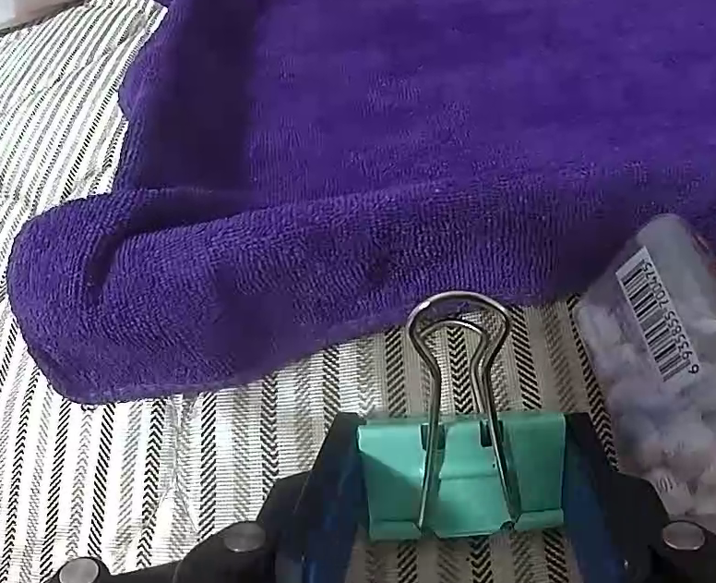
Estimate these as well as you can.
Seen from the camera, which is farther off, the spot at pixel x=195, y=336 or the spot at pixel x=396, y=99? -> spot at pixel x=396, y=99
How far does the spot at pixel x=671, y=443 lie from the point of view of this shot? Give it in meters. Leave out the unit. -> 0.094
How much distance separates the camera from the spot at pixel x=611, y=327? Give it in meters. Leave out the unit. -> 0.114
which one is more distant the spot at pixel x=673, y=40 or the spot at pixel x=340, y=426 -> spot at pixel x=673, y=40
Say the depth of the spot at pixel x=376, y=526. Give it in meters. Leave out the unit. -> 0.113
